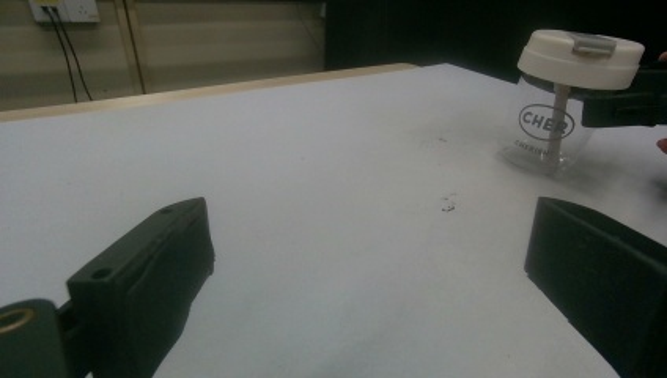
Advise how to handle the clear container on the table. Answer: Grip it gently around its clear body and keep it upright.
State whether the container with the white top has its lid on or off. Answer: Its white lid is on.
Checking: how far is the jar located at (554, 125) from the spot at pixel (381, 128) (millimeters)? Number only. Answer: 164
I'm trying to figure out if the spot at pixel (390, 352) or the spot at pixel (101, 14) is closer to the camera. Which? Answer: spot at pixel (390, 352)
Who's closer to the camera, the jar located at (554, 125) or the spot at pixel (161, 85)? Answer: jar located at (554, 125)
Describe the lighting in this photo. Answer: Dim and uneven, with dark areas at the back
